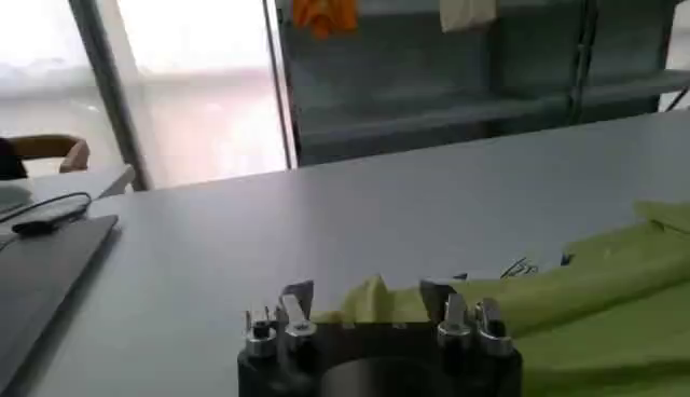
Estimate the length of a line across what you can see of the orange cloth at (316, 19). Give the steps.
Real size ≈ 17.9 cm
Edges: (293, 19), (356, 19)
Apparent size = 356 - 293 = 63 px
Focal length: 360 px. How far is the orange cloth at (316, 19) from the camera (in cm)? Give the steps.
Distance from the camera = focal length × real size / apparent size = 360 × 17.9 / 63 = 102.3 cm
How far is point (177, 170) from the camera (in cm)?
166.6
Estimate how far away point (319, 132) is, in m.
1.137
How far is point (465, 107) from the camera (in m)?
1.319
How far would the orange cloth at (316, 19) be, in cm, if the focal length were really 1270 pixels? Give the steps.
Distance from the camera = focal length × real size / apparent size = 1270 × 17.9 / 63 = 360.8 cm
